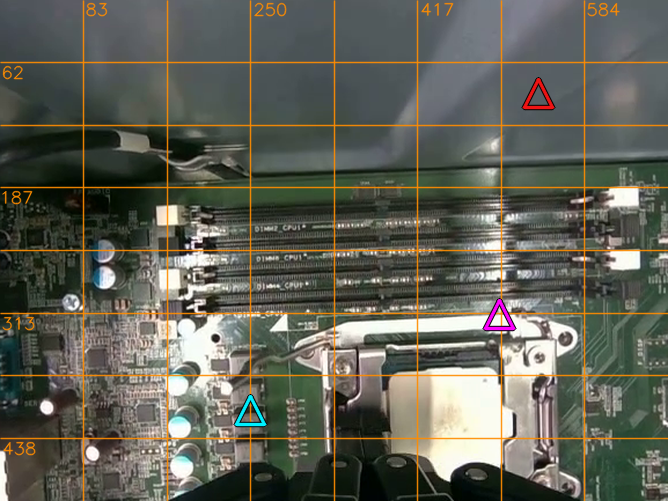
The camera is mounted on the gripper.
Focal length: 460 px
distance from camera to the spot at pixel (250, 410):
0.162 m.
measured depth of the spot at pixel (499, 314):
0.166 m.
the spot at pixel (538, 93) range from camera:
0.091 m.
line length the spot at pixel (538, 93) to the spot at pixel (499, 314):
0.094 m.
